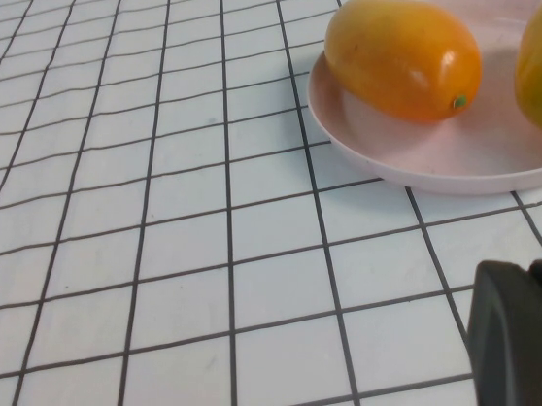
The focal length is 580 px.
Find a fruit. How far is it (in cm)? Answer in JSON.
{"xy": [404, 55], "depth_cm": 29.7}
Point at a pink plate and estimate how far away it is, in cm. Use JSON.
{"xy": [486, 151], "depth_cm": 30.6}
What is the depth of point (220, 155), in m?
0.346
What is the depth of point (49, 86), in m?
0.445
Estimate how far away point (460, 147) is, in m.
0.311
